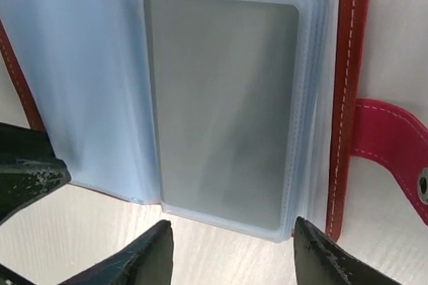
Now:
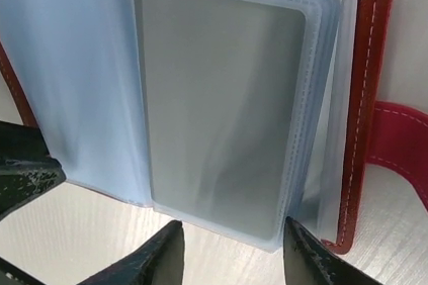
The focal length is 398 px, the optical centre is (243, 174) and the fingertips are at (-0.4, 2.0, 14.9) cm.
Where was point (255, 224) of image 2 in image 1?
[260, 217]
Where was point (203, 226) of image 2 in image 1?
[206, 221]
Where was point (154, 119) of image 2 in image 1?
[162, 117]
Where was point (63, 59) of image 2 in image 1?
[72, 64]
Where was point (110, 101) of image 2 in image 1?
[115, 103]
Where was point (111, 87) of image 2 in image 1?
[117, 90]
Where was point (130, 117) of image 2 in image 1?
[134, 117]
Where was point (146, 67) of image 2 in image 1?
[155, 68]
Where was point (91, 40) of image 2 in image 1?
[99, 47]
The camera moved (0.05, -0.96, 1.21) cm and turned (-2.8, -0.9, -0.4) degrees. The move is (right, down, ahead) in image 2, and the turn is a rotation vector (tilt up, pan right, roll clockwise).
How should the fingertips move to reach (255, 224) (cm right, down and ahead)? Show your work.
Match in image 1: (260, 217)
Lens distortion: small
Without the rotation = (260, 217) rotated by (2.8, 0.9, 0.4) degrees = (266, 198)
Shift in y = 198 - 224 = -26 px
Pixels from centre = 198 - 174 = 24 px
Depth = (focal length * move down - pixels from centre * move ahead) / shift = (398 * (-0.96) - 24 * 1.21) / (-26) = (-382.08 - 29.04) / (-26) = -411.12 / (-26) = 15.8 cm
Right of the camera = (x - centre x) * depth / focal length = (255 - 243) * 15.8 / 398 = 0.5 cm
Down from the camera = (y - centre y) * depth / focal length = (224 - 174) * 15.8 / 398 = 2.0 cm
Offset = (right, down, depth) - fingertips = (0.5, 2.0, 15.8) - (-0.4, 2.0, 14.9) = (0.9, 0.0, 0.9) cm
Between the fingers? maybe
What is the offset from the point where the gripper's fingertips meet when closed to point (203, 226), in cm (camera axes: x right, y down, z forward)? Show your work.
Match in image 1: (206, 221)
Lens distortion: small
Without the rotation = (206, 221) rotated by (2.8, 0.9, 0.4) degrees = (212, 201)
Shift in y = 201 - 226 = -25 px
Pixels from centre = 201 - 174 = 27 px
Depth = (focal length * move down - pixels from centre * move ahead) / shift = (398 * (-0.96) - 27 * 1.21) / (-25) = (-382.08 - 32.67) / (-25) = -414.75 / (-25) = 16.6 cm
Right of the camera = (x - centre x) * depth / focal length = (203 - 243) * 16.6 / 398 = -1.7 cm
Down from the camera = (y - centre y) * depth / focal length = (226 - 174) * 16.6 / 398 = 2.2 cm
Offset = (right, down, depth) - fingertips = (-1.7, 2.2, 16.6) - (-0.4, 2.0, 14.9) = (-1.3, 0.2, 1.7) cm
Between the fingers? maybe
